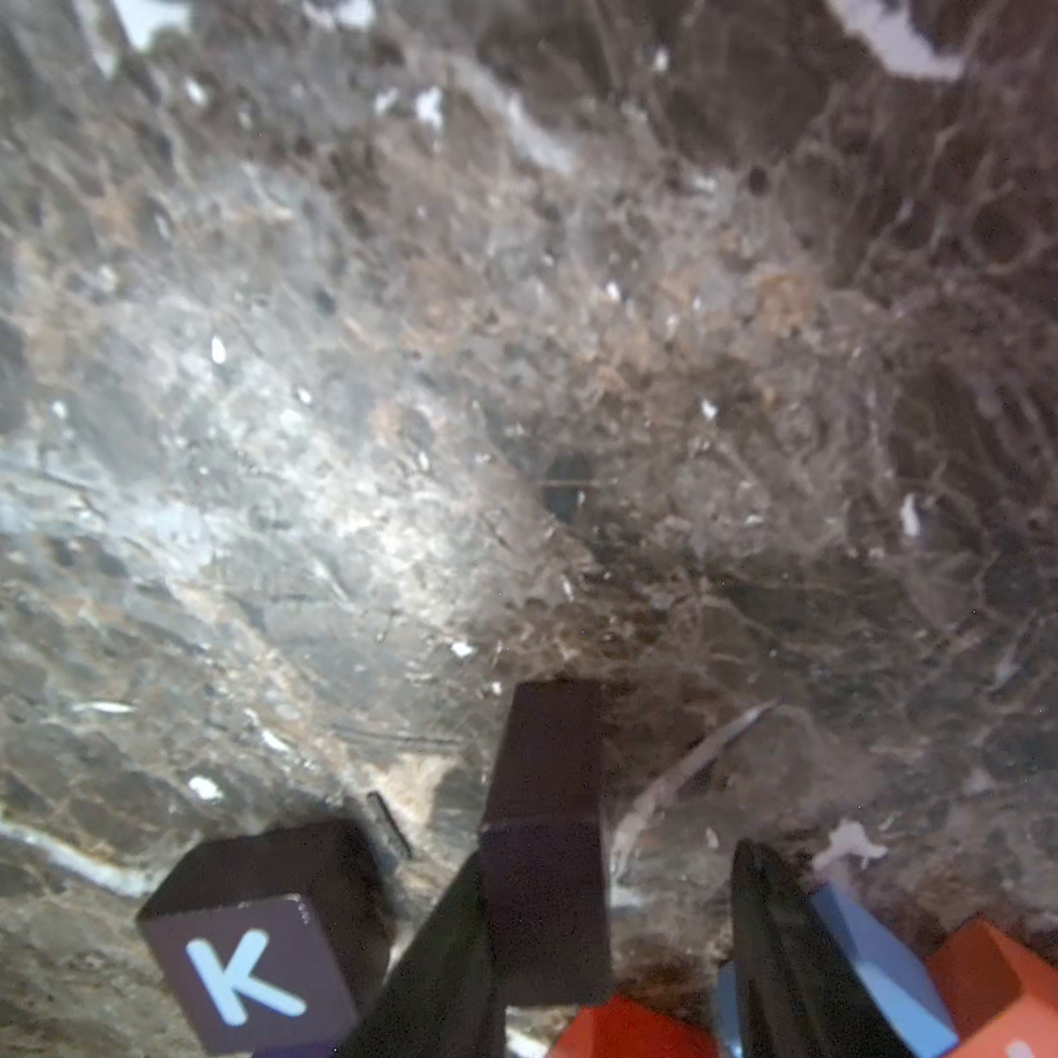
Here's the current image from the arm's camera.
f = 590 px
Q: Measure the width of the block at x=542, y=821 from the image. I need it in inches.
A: 0.6 in
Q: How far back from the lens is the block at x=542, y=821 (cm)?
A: Somewhere near 7.3 cm.
